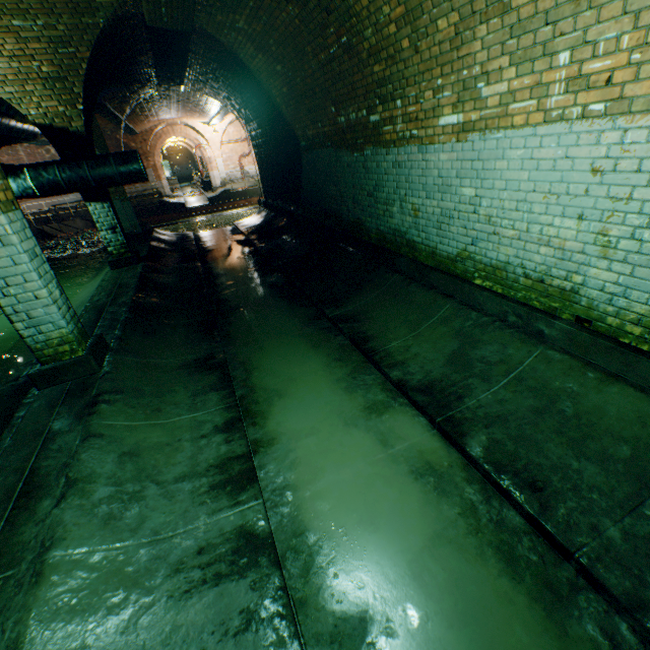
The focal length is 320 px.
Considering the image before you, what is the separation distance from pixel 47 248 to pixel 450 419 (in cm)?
1672

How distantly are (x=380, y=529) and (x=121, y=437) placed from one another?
7.92ft

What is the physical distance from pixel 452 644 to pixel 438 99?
4.73 metres

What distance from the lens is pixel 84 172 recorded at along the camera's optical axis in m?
6.53

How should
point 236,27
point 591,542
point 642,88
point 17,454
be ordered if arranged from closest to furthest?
point 591,542
point 642,88
point 17,454
point 236,27

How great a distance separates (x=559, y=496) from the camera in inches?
88.8

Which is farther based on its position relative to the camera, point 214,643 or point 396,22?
point 396,22

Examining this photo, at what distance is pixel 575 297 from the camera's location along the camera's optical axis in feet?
9.72

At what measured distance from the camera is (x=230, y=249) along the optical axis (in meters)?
10.0

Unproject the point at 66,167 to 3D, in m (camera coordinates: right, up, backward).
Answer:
(-5.12, 3.13, -6.43)

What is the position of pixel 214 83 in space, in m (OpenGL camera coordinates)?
(-3.49, 7.63, -10.28)

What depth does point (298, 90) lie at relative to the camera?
22.1ft

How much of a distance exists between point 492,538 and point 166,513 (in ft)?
7.70

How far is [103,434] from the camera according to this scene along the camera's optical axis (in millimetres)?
2961

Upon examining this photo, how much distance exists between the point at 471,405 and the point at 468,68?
3.28 m

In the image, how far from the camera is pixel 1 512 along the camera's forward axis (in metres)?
2.32

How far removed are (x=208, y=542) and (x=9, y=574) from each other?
3.68 feet

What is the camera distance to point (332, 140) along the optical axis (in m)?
6.34

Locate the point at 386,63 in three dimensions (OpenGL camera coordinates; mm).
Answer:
(786, 3344, -4156)

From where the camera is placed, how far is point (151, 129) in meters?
21.5

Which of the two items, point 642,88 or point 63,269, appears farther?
point 63,269

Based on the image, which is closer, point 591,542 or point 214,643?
point 214,643

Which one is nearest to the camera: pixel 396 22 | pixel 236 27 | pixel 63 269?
pixel 396 22
